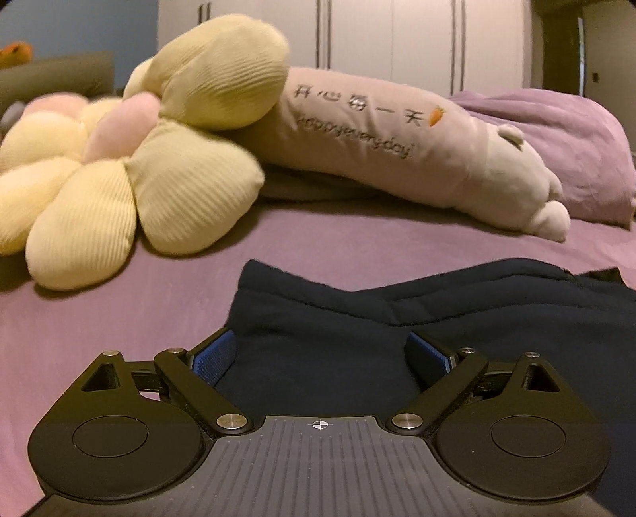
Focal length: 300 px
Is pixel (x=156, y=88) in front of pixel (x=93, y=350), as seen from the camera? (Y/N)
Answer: N
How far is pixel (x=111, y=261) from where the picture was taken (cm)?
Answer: approx. 25.0 centimetres
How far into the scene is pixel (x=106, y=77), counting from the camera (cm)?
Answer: approx. 102.5 centimetres
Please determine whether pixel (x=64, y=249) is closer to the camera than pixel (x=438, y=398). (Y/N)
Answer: N
